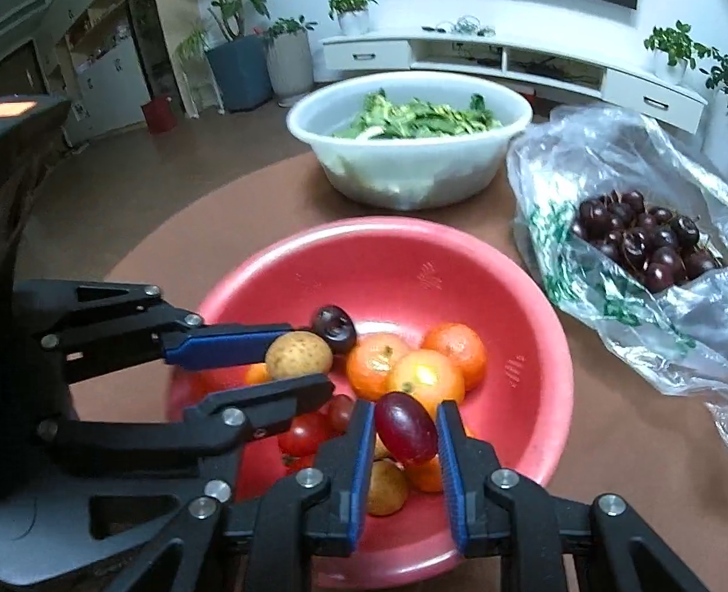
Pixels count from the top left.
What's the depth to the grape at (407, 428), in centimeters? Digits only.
10.7

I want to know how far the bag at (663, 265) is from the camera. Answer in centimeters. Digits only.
18.0

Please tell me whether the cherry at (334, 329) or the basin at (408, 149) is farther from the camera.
basin

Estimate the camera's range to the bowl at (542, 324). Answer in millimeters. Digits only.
151

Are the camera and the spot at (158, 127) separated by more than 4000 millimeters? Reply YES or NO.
NO

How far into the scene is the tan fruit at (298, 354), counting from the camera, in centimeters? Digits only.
13.6

